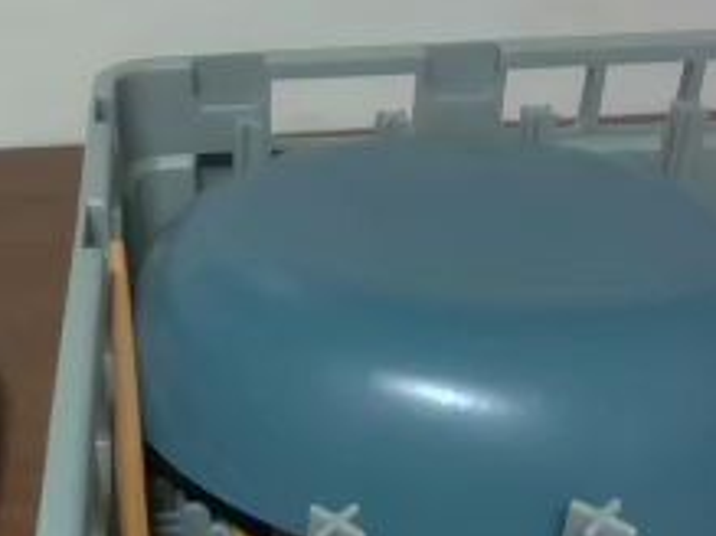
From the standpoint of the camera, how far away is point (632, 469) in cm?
24.4

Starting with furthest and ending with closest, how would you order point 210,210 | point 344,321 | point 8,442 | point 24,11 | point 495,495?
point 24,11, point 8,442, point 210,210, point 344,321, point 495,495

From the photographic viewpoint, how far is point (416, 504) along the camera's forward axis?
242mm

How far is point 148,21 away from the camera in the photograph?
57.8 centimetres

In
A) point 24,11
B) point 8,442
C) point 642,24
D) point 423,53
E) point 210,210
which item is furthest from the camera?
point 642,24

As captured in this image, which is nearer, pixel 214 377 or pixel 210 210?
pixel 214 377

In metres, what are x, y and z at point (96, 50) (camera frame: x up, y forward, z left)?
(0.122, 0.580, 0.145)

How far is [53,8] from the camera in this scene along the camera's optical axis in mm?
563

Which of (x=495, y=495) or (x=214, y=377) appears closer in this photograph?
(x=495, y=495)

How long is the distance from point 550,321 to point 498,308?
0.039 feet

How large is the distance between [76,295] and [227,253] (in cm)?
4.4

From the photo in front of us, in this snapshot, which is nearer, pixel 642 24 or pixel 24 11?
pixel 24 11

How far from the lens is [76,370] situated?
0.789 feet

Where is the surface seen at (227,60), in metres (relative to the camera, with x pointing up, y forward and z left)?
(0.086, 0.440, 0.054)

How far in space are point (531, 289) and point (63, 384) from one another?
0.377 feet

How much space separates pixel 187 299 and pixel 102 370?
40 millimetres

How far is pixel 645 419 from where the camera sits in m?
0.247

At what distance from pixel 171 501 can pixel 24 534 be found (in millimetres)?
52

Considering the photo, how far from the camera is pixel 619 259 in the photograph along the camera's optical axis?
0.958ft

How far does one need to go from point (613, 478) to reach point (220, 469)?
87mm

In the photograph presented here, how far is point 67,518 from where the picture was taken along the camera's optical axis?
0.651 ft

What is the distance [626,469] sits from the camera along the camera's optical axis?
243mm

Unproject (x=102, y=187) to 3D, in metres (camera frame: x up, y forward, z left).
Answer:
(0.026, 0.330, 0.080)
